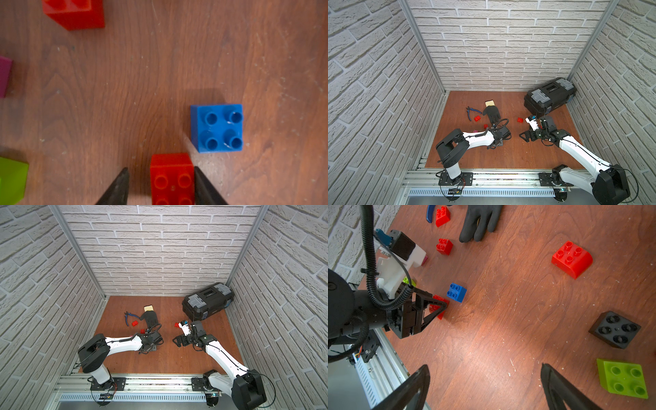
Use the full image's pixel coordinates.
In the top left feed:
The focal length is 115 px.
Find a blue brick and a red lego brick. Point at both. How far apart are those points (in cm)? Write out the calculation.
Blue brick: at (217, 128), depth ≈ 8.1 cm
Red lego brick: at (171, 179), depth ≈ 8.1 cm
Offset across the image ≈ 4.7 cm
Depth offset = 8.1 - 8.1 = 0.0 cm
Total distance = sqrt(offset across the image^2 + depth offset^2) = sqrt(4.7^2 + 0.0^2) = 4.7 cm
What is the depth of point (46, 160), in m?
0.103
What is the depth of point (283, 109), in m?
0.101
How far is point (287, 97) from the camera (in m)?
0.100
